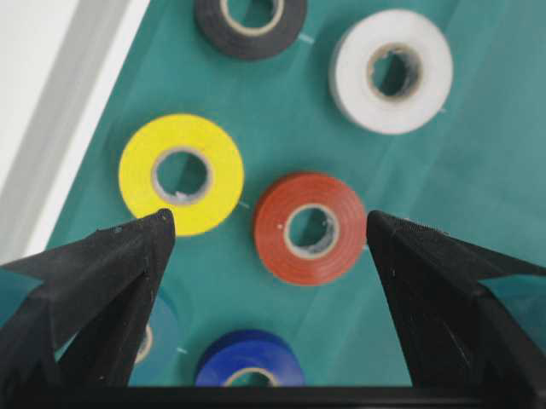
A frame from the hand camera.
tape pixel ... 181,174
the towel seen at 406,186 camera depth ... no towel in view
